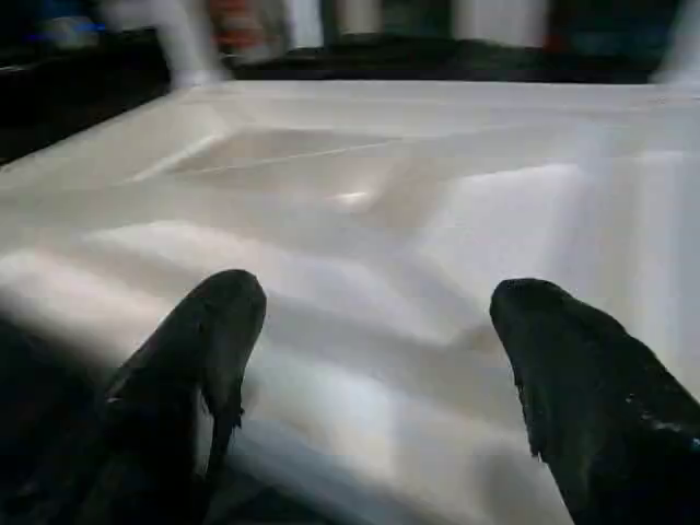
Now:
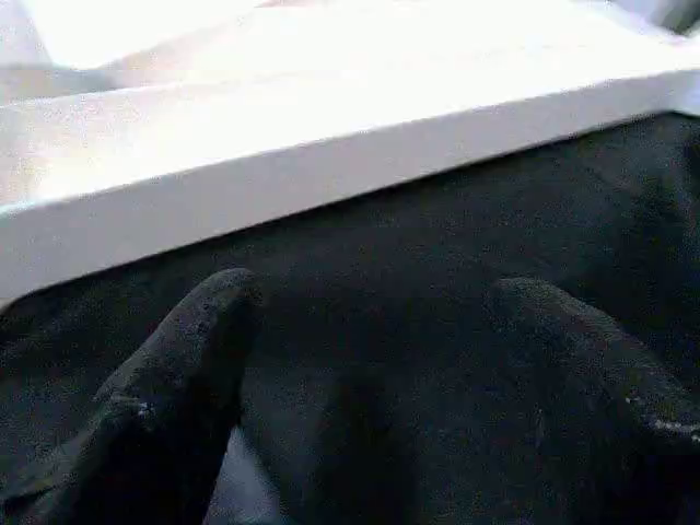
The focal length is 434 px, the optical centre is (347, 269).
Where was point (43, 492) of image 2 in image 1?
on the gripper
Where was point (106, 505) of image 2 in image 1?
on the gripper
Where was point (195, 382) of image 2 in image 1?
on the gripper
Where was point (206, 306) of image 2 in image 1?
on the gripper
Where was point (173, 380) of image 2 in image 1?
on the gripper
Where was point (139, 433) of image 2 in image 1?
on the gripper
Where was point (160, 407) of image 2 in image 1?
on the gripper
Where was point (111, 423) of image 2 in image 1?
on the gripper
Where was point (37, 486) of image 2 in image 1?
on the gripper
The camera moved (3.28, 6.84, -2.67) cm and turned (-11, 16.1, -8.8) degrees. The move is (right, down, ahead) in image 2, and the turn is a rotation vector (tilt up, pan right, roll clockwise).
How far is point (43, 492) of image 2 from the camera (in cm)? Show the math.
Same point in image 1: it moves with the camera, so can't triangulate
Estimated depth ≈ 5.1 cm
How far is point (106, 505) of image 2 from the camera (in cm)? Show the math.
Same point in image 1: it moves with the camera, so can't triangulate
Estimated depth ≈ 5.4 cm
